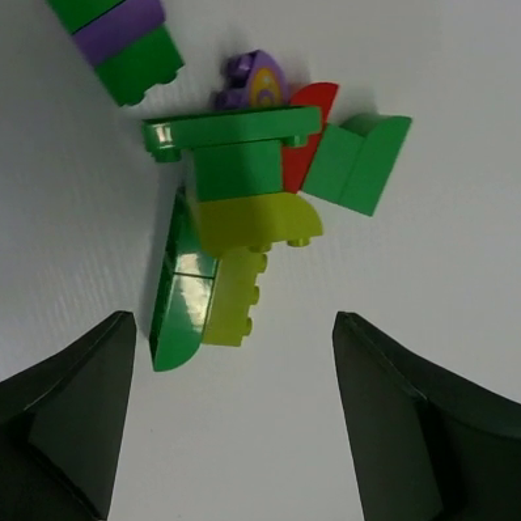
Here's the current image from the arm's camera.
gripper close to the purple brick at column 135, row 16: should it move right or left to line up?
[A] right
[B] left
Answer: B
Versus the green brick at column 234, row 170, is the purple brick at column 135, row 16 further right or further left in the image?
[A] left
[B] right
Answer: A
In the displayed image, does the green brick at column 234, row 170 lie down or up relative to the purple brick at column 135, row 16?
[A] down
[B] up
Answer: A
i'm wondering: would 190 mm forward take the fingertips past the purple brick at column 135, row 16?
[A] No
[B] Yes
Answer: B
